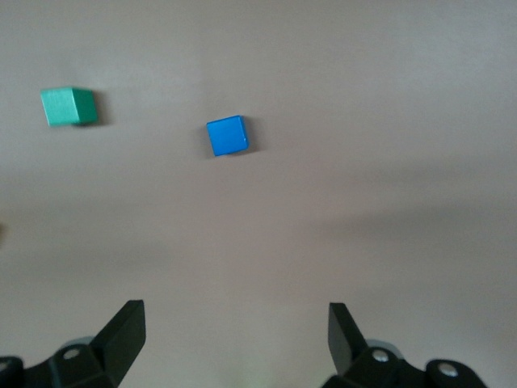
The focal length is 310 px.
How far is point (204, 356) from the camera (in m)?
0.601
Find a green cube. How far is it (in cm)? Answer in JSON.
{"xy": [70, 106], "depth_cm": 44.3}
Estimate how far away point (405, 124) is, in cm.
48.1
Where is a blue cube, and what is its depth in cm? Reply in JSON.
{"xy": [227, 135], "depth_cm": 44.6}
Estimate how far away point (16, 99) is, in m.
0.493
